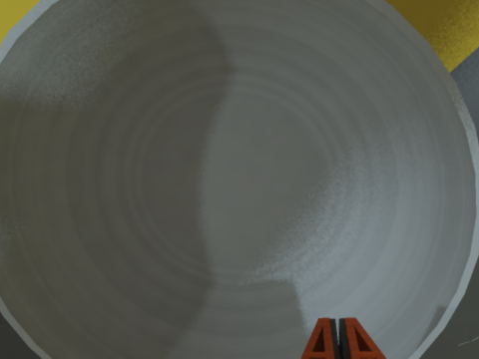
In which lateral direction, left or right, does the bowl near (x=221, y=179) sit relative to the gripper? Pretty sure it's left.
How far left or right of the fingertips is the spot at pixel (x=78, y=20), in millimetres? 84 mm left, more or less.
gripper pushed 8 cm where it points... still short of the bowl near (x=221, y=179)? no
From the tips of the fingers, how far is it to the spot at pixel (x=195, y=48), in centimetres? The fingertips are 11.6 cm from the spot at pixel (x=195, y=48).
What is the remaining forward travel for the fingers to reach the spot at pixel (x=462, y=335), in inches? 2.6 in.
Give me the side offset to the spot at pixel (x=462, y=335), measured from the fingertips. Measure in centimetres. 6.6 cm right to line up with the spot at pixel (x=462, y=335).
